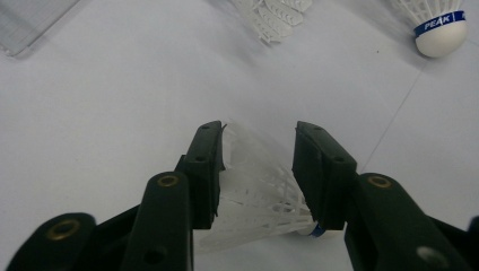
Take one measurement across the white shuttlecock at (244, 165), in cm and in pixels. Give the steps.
True size ≈ 6.8 cm
Edge pixels: (238, 127), (257, 238)
Apparent size = √((257 − 238)² + (238 − 127)²) = 113 px
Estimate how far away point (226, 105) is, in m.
0.165
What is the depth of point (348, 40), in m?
0.176
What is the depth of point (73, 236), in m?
0.054
